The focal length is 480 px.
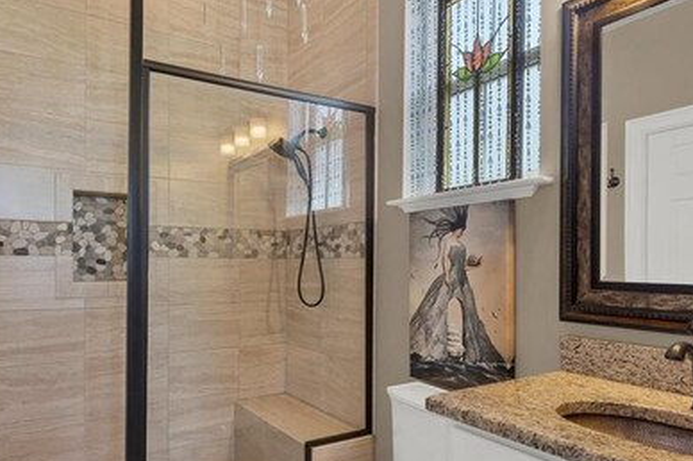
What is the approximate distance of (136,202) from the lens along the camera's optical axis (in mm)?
1670

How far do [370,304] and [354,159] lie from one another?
0.70m

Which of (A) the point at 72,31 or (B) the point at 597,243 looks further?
(A) the point at 72,31

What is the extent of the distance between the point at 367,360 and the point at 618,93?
1.41 m

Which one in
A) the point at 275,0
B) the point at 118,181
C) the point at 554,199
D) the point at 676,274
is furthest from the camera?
the point at 275,0

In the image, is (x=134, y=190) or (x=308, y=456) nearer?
(x=134, y=190)

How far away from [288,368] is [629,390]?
1702mm

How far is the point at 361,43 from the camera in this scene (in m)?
2.44

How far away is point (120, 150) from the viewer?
238cm

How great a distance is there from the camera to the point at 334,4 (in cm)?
264

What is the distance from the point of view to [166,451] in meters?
2.21

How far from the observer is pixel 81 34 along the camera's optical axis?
7.59 ft

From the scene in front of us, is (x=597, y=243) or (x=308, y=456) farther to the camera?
(x=308, y=456)

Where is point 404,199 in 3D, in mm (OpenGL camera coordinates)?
(230, 123, -2060)

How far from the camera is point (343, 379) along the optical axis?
231 centimetres

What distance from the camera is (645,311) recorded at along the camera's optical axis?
1.34m

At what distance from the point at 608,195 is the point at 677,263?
0.82 ft

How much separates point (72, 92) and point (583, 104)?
7.14ft

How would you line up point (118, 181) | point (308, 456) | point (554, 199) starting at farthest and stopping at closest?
point (118, 181) → point (308, 456) → point (554, 199)

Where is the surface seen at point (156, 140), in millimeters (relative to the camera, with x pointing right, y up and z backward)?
(-801, 372, -1969)

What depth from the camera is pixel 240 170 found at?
2464 mm

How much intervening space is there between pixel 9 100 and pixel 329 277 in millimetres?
1714

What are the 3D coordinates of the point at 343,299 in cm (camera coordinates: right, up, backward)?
(-2, -35, -237)
